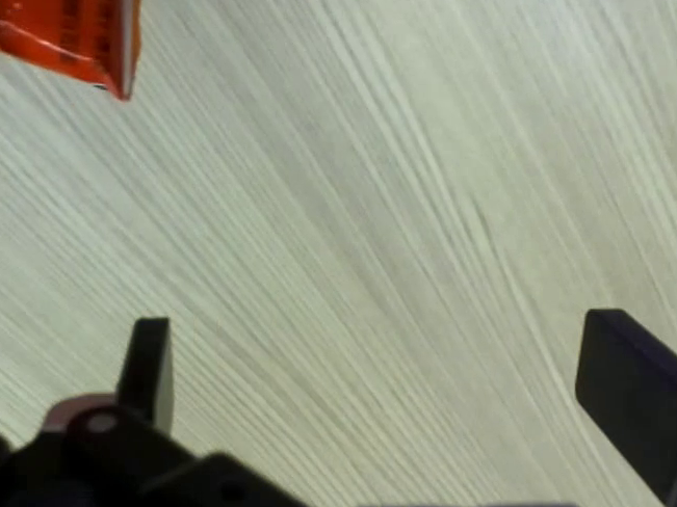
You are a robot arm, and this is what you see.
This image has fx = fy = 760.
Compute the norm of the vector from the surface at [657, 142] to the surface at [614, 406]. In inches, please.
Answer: Roughly 10 inches
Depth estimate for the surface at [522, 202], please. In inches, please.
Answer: Roughly 16 inches
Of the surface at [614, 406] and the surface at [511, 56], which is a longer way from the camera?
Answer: The surface at [511, 56]
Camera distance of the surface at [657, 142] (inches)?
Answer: Roughly 15 inches
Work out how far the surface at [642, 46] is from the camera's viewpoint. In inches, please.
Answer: Roughly 14 inches
